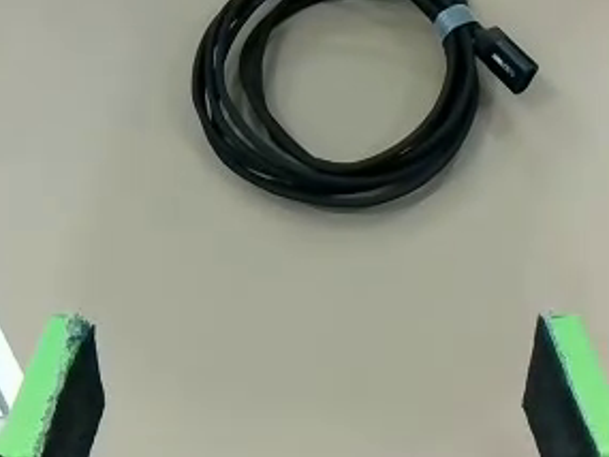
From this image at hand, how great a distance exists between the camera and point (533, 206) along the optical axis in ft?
1.13

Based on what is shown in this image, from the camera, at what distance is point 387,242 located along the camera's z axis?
0.35 m

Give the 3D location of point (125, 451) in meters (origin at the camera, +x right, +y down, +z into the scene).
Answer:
(-0.080, 0.102, 0.333)

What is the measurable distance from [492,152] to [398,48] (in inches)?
2.83

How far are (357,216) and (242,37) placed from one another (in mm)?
114

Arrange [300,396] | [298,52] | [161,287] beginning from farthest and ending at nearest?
[298,52] > [161,287] > [300,396]

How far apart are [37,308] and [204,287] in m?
0.08

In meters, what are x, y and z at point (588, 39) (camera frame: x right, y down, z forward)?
(0.145, -0.093, 0.365)

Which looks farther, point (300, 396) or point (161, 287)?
point (161, 287)

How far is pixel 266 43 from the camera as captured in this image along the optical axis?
385mm

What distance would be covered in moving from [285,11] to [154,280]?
148 mm

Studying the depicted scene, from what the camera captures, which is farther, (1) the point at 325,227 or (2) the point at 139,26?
(2) the point at 139,26

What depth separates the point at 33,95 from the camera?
15.51 inches

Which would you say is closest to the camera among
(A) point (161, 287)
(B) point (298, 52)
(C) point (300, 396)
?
(C) point (300, 396)

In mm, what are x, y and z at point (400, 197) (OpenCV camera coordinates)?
(44, -14, 352)

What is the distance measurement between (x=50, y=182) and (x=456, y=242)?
202 mm

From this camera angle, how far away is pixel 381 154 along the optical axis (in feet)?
1.12

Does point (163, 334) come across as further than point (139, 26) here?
No

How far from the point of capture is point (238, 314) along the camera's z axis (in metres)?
0.35

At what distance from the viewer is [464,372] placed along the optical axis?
0.33 meters

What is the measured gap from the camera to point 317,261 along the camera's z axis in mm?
349

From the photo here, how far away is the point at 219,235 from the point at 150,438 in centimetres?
9.9

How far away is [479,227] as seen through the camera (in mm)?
344
